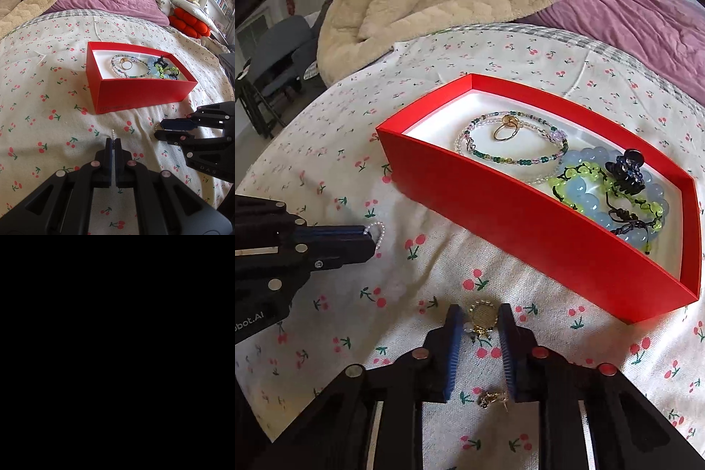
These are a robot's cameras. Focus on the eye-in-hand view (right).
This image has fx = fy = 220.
| the surface at <376, 253> depth (from camera) | 13.5 centimetres |
| nearer the camera, the surface at <376, 113> or the surface at <556, 349> | the surface at <556, 349> |
| distance from camera to the surface at <453, 196> | 11.4 centimetres |
| farther from camera (the surface at <393, 94> vs the surface at <345, 195>) | the surface at <393, 94> |
| the surface at <393, 94> → the surface at <376, 113> length | 4.7 centimetres |
| viewer distance to the surface at <590, 135> | 11.9 centimetres |
| point-to-point distance the surface at <590, 135>–the surface at <556, 349> | 13.1 centimetres |
